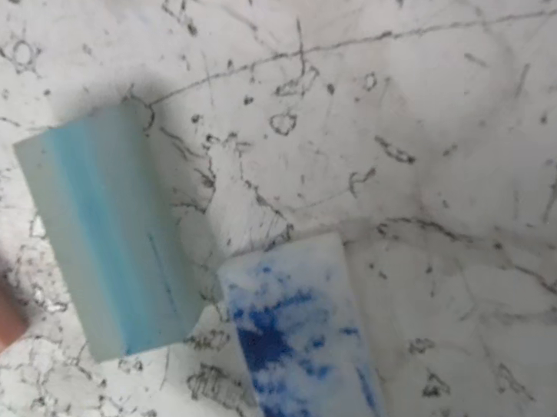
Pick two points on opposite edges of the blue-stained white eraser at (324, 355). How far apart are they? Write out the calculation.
Actual size: about 2.5 cm
Edge pixels: (249, 376), (369, 343)
Apparent size = sqrt((369 - 249)^2 + (376 - 343)^2) = 124 px
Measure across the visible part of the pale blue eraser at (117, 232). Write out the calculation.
Actual size: about 2.4 cm
Edge pixels: (54, 256), (172, 212)
Apparent size = sqrt((172 - 54)^2 + (256 - 212)^2) = 126 px
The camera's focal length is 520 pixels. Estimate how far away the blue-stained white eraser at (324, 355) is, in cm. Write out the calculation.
Depth = focal length * actual size / apparent size = 520 * 2.5 / 124 = 10.5 cm
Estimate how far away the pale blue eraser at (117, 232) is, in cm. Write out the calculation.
Depth = focal length * actual size / apparent size = 520 * 2.4 / 126 = 9.9 cm
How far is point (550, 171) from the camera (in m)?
0.10
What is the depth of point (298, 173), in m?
0.11
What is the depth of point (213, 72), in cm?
10.6
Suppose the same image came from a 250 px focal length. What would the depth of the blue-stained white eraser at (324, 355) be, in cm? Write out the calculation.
Depth = focal length * actual size / apparent size = 250 * 2.5 / 124 = 5.0 cm
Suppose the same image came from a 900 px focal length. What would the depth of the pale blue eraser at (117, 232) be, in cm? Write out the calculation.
Depth = focal length * actual size / apparent size = 900 * 2.4 / 126 = 17.1 cm
